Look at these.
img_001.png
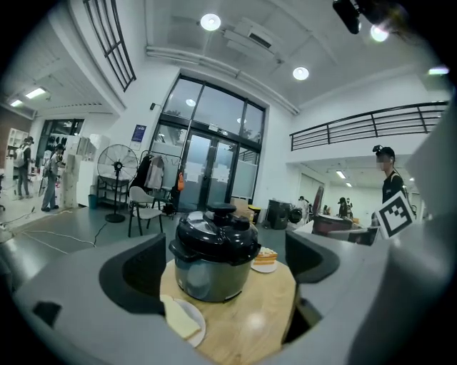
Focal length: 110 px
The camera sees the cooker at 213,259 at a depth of 0.20 meters.
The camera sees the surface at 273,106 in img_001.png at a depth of 3.74 meters.
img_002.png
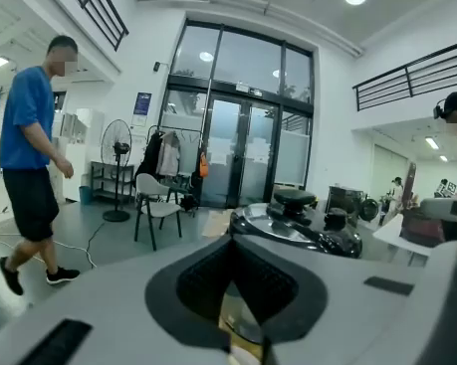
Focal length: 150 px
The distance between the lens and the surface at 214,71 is 2.79 meters.
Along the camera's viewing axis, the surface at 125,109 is 2.37 meters out.
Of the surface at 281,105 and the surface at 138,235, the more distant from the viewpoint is the surface at 281,105.
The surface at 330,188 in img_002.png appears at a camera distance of 2.80 meters.
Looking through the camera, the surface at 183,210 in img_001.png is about 2.99 meters away.
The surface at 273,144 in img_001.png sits 3.74 meters from the camera.
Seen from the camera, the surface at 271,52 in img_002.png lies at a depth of 2.90 meters.
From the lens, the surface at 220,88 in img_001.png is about 3.20 meters away.
